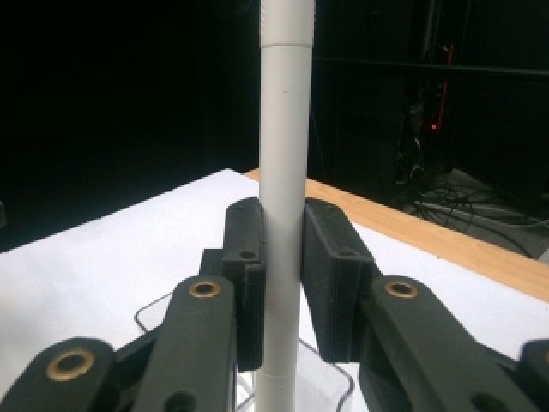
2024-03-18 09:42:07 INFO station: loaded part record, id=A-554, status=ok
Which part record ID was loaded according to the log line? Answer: The part record ID was A-554.
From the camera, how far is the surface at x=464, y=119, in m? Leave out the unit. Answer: 1.970
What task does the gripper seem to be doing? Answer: Gripping an upright white tube
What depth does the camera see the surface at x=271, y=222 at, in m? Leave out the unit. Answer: 0.098
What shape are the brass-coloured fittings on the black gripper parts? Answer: They are round, like small rings.
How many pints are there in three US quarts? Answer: There are six pints in three US quarts.
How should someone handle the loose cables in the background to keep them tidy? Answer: Coil them gently without sharp bends and tie them together.
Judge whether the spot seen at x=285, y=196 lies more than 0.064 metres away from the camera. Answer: Yep.
